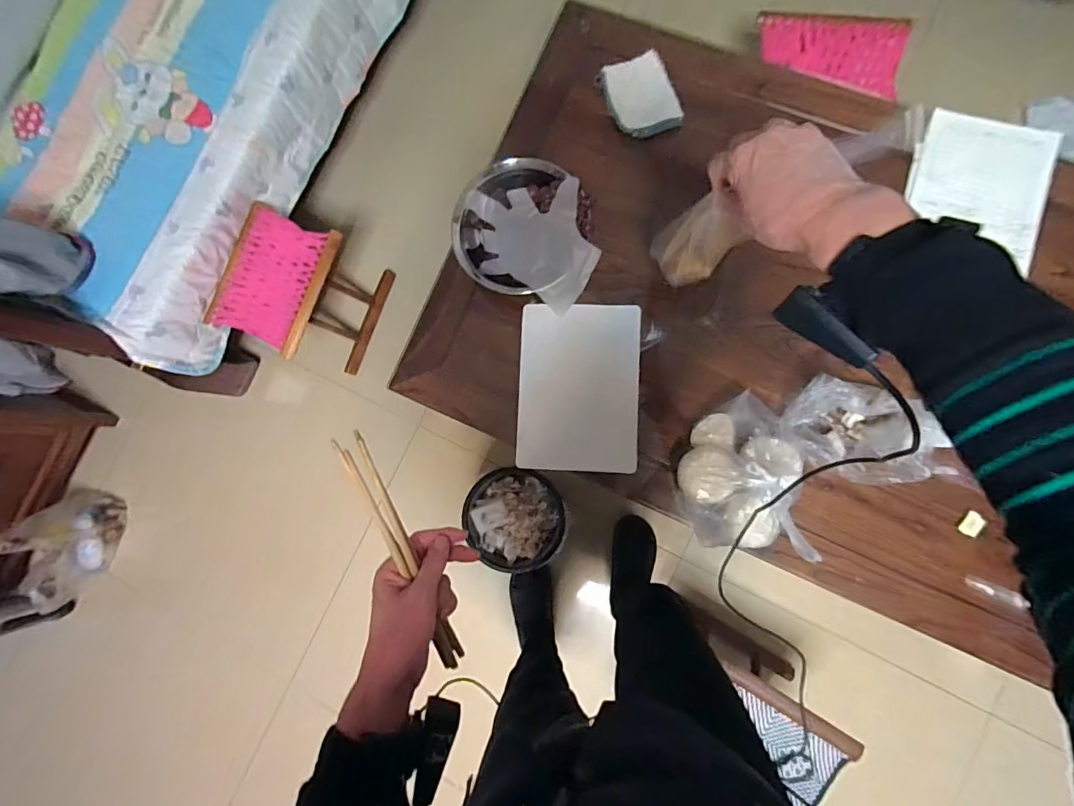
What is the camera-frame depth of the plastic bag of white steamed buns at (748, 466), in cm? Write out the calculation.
Edge pixels: (747, 390), (747, 549)
True size parallel to the image plane ≈ 23.5 cm
Size in pixels = 549 − 390 = 159 px
Focal length ≈ 490 px
Depth = focal length × true size ÷ size in pixels = 490 × 23.5 ÷ 159 = 72.4 cm
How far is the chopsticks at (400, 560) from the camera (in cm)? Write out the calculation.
Edge pixels: (348, 449), (457, 667)
True size parallel to the image plane ≈ 21.8 cm
Size in pixels = √((457 − 348)² + (667 − 449)²) = 244 px
Depth = focal length × true size ÷ size in pixels = 490 × 21.8 ÷ 244 = 43.8 cm
